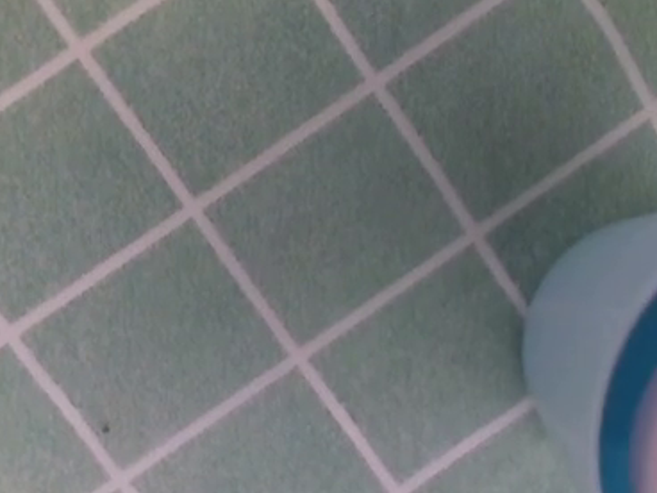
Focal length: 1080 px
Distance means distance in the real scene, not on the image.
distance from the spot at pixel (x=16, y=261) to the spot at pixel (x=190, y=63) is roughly 6 cm
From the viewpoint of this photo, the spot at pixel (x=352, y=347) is 24 cm away.
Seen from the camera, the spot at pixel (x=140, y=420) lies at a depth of 23 cm.
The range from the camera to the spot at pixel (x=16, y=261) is 23 cm.
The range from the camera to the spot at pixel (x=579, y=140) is 24 cm.
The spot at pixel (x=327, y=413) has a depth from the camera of 24 cm.
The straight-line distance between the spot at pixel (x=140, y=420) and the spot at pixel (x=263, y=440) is 3 cm.
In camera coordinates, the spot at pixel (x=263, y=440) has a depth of 23 cm.
